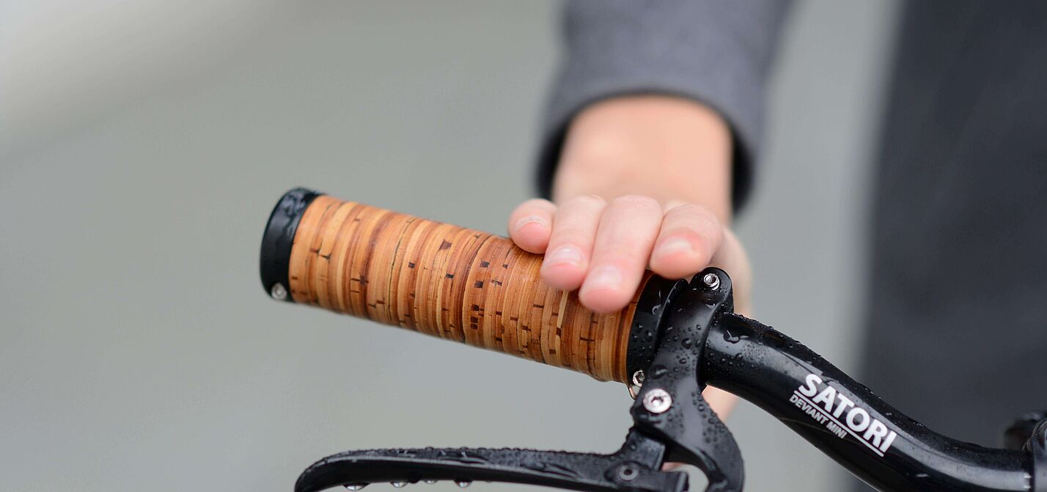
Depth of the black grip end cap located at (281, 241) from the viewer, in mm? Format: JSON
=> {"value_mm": 421}
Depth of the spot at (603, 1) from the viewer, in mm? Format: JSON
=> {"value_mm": 579}
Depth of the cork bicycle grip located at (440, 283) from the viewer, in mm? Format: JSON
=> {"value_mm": 415}
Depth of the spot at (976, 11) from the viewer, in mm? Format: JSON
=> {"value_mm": 560}
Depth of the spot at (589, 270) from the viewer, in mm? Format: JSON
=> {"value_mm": 402}
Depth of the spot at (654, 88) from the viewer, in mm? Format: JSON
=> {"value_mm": 556}
